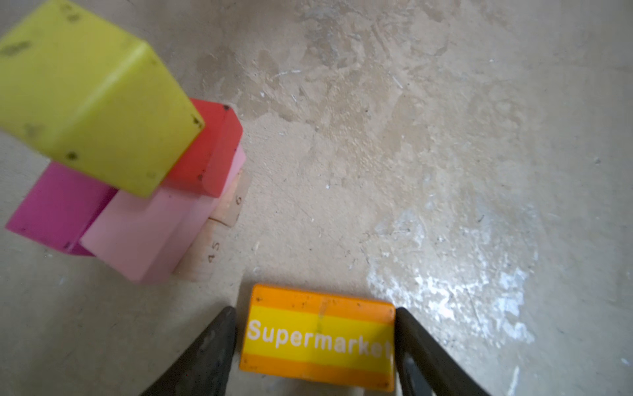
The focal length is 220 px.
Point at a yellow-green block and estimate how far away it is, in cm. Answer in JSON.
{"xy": [95, 103], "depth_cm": 4.5}
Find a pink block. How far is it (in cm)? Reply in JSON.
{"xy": [141, 234], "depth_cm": 7.8}
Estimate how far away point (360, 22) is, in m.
0.150
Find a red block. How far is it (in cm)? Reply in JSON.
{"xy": [198, 172], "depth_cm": 7.1}
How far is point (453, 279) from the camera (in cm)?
10.5
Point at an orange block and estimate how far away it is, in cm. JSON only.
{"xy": [319, 337], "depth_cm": 8.4}
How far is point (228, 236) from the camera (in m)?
0.110
